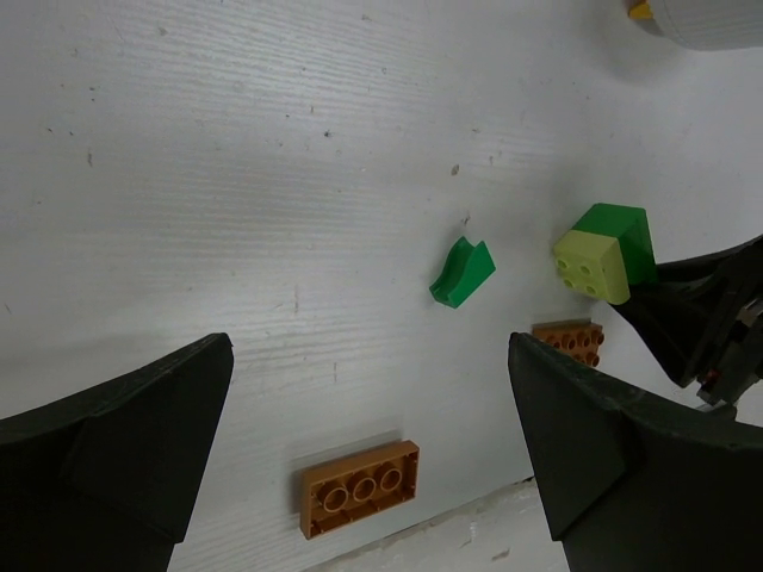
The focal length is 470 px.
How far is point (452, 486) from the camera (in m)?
0.288
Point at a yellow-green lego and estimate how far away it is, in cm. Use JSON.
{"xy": [589, 259], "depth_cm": 26.7}
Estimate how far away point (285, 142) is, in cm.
18.1
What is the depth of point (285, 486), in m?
0.220
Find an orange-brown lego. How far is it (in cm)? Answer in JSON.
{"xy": [348, 489], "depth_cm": 23.0}
